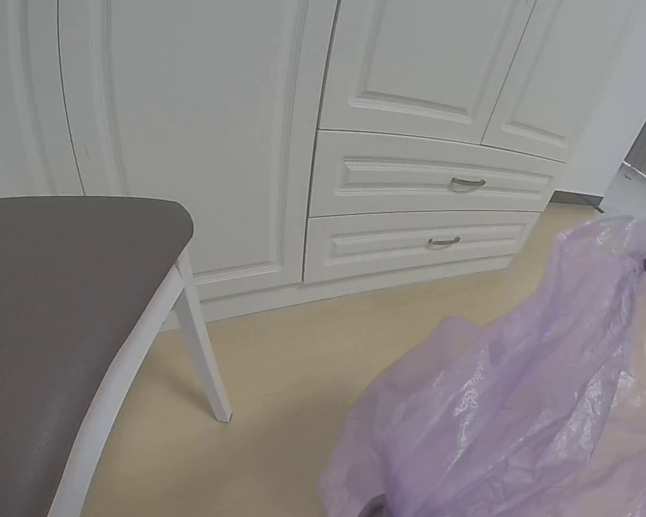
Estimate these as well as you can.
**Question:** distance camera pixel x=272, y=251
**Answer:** 73.4cm

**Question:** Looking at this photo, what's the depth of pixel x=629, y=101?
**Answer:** 145.6cm

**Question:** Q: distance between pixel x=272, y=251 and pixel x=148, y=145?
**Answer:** 32.3cm

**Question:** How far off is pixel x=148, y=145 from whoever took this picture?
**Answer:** 52.0cm

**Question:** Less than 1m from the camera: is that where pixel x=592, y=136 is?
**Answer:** no

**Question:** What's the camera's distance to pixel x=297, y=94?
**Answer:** 55.2cm

